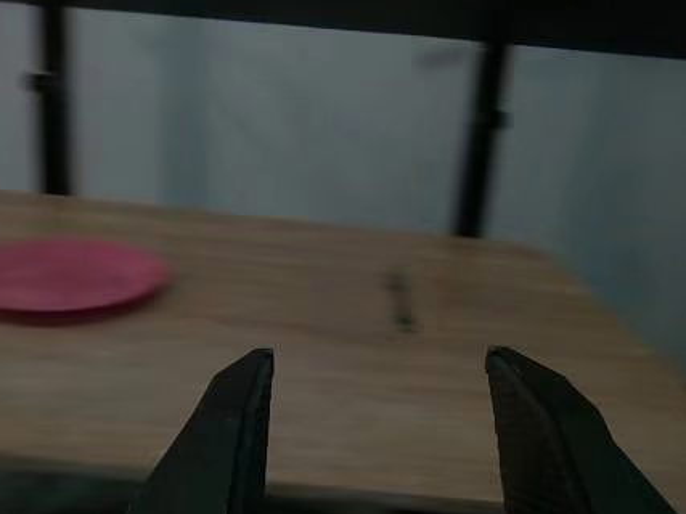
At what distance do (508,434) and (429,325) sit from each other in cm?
50.7

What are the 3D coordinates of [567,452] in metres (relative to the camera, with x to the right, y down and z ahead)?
(0.028, 0.024, 0.080)

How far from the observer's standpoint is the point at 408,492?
0.37 m

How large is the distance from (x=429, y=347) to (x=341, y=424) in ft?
0.50

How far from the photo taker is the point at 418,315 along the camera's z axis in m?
0.62

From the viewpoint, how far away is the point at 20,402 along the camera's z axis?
16.10 inches

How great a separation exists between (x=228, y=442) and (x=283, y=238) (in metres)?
0.77

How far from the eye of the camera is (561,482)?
0.08 meters

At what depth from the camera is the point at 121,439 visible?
0.39 m

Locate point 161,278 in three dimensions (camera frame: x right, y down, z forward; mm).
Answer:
(-172, 21, 602)

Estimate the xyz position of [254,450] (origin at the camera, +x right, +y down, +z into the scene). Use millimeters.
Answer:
(-11, 25, 81)

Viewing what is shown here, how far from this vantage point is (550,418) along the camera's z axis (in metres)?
0.09

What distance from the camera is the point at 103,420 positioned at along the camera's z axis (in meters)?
0.40

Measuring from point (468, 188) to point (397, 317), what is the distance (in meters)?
0.67

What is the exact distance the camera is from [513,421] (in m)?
0.10

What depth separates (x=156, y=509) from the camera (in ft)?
0.22
